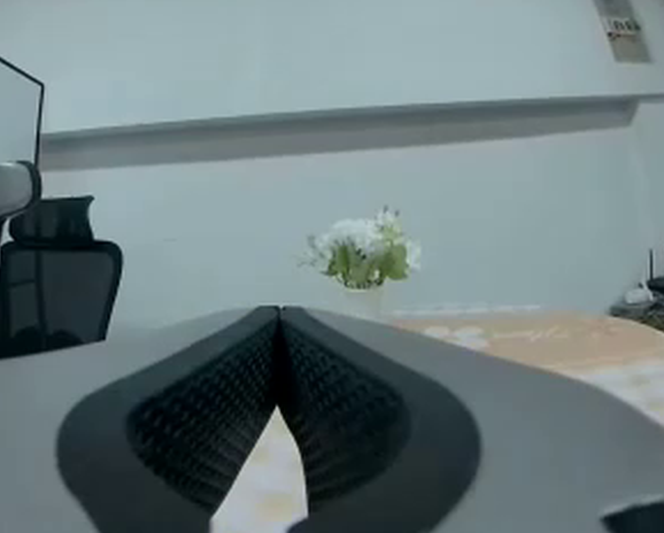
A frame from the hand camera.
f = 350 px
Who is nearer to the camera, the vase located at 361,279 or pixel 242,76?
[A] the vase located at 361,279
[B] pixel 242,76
A

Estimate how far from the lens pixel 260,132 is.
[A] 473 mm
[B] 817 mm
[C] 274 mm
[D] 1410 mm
D

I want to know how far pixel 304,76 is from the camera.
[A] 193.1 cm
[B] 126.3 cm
B

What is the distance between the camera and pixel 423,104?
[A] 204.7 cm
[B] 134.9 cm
B

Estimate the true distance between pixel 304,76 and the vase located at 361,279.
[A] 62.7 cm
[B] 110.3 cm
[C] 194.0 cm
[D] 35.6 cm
B

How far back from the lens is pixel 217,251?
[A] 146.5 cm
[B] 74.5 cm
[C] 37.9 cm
A

